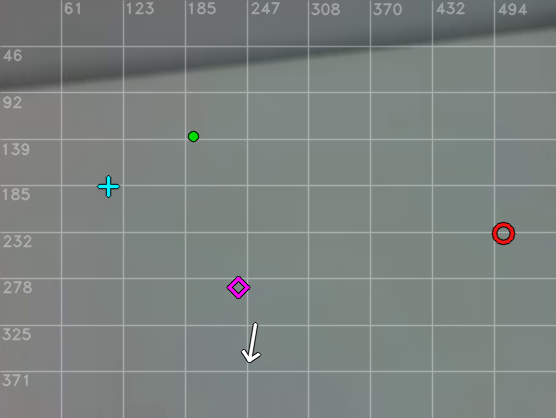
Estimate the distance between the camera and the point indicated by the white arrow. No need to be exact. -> About 39 centimeters from the camera.
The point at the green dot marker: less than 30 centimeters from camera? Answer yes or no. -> No.
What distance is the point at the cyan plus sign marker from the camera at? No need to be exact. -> It's about 41 centimeters away.
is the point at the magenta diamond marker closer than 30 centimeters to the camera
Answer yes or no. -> No.
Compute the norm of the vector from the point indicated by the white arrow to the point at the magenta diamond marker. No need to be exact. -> Somewhere around 3 centimeters.
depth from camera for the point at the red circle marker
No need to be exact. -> Its depth is about 44 centimeters.
